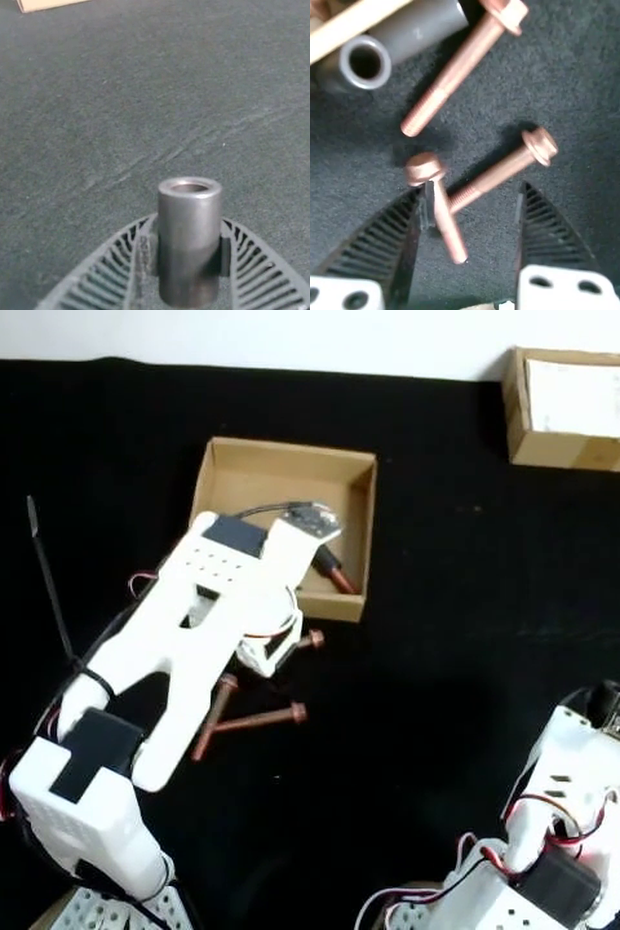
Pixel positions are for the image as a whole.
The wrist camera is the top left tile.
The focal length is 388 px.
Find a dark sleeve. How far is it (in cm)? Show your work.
Location: (190, 205)
Endpoints: (189, 177), (189, 307)
Apparent size = 307 − 177 = 130 px
Actual size ≈ 4.1 cm
Distance = focal length × actual size / apparent size = 388 × 4.1 / 130 = 12.2 cm
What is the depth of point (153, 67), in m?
0.317
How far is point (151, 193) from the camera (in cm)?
24.9
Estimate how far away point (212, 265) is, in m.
0.122
